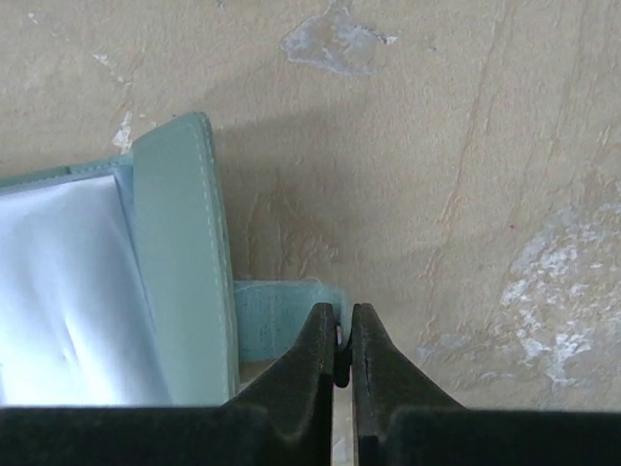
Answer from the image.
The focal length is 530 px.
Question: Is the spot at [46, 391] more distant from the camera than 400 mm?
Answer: No.

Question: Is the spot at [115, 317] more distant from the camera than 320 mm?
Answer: No.

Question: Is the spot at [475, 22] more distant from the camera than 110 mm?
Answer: Yes.

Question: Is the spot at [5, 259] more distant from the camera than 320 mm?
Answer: No.

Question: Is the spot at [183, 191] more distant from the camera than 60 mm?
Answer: Yes.

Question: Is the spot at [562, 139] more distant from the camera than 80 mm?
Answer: Yes.

